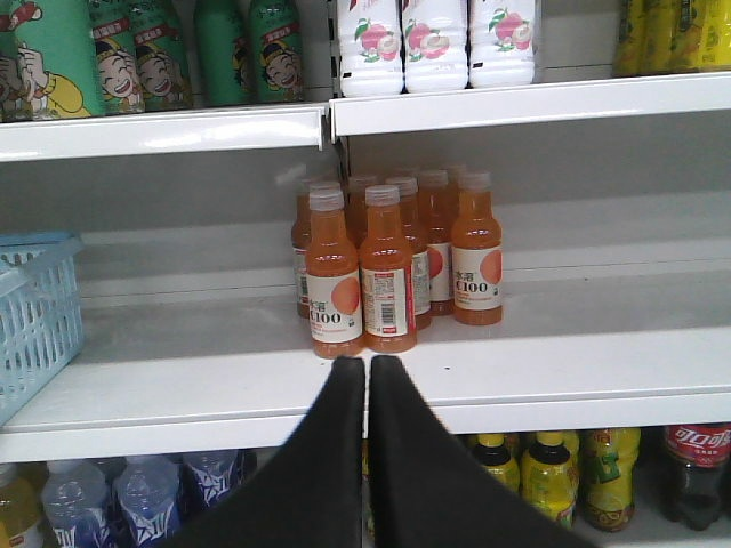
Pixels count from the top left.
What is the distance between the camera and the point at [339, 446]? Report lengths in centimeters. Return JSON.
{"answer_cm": 8.1}
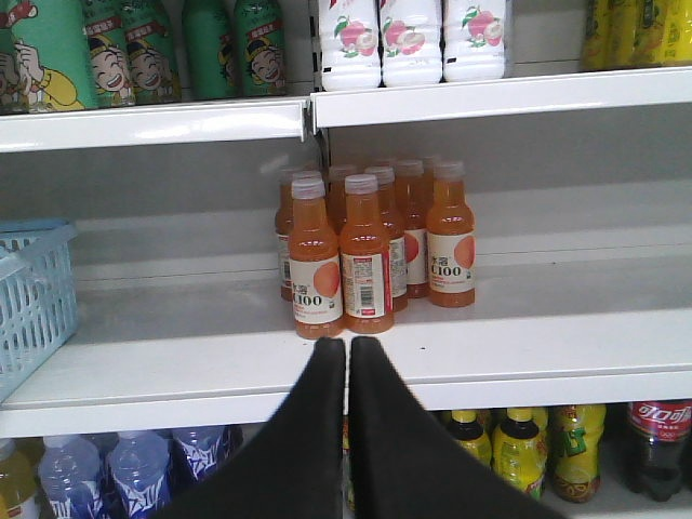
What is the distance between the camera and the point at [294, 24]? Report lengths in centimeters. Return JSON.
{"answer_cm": 77.4}
